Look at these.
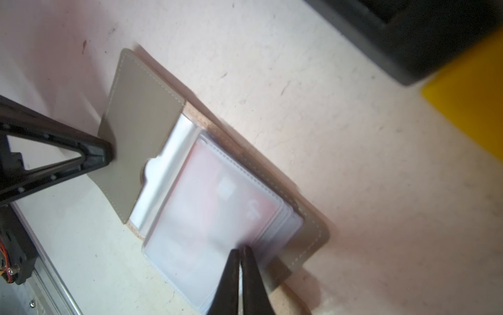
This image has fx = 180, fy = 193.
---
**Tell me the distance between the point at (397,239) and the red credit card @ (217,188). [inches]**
3.3 in.

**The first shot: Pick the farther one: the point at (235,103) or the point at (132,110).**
The point at (132,110).

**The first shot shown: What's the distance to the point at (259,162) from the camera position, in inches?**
3.7 in.

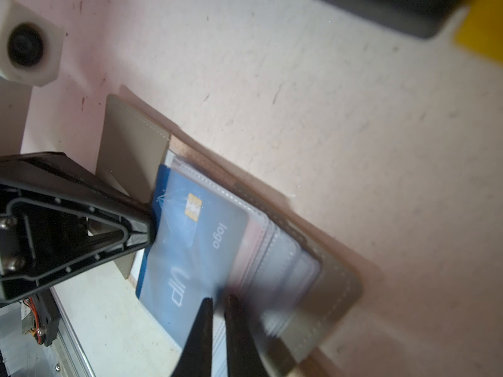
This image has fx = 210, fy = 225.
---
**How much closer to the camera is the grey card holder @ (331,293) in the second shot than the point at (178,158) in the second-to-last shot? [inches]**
1.0 in.

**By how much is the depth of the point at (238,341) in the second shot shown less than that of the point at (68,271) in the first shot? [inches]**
5.1 in.

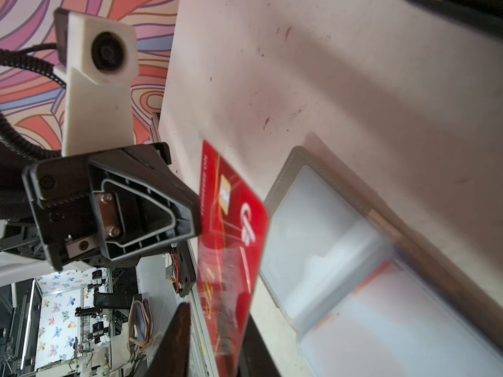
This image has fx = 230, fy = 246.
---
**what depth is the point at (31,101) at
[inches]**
16.2 in.

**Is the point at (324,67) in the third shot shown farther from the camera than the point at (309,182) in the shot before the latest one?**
Yes.

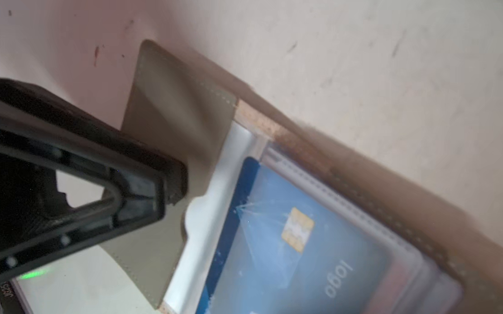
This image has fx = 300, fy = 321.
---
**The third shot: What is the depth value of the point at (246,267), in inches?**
2.9 in.

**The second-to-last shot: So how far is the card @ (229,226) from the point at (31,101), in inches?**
23.3 in.

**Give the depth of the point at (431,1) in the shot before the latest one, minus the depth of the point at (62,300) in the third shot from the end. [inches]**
-5.4 in.

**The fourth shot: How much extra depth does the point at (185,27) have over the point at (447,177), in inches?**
2.2 in.

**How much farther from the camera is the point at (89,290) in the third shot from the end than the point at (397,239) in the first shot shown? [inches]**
4.3 in.

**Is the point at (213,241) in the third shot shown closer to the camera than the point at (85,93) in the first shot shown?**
Yes.

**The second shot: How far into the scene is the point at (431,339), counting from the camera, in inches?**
2.8 in.

